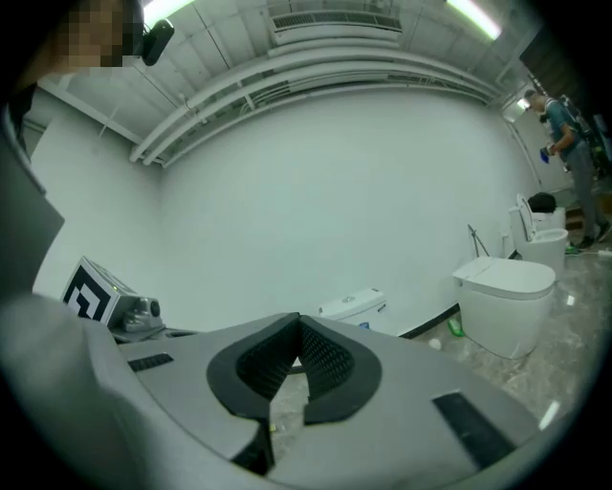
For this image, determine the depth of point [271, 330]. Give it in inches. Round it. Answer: 3 in
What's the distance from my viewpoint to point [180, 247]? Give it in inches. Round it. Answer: 46 in
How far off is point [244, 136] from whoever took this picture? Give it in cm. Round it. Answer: 116 cm
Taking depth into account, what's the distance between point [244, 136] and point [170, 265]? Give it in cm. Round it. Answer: 151 cm
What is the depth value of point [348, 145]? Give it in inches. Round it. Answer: 42 in
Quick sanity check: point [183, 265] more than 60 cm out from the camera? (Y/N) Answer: Y
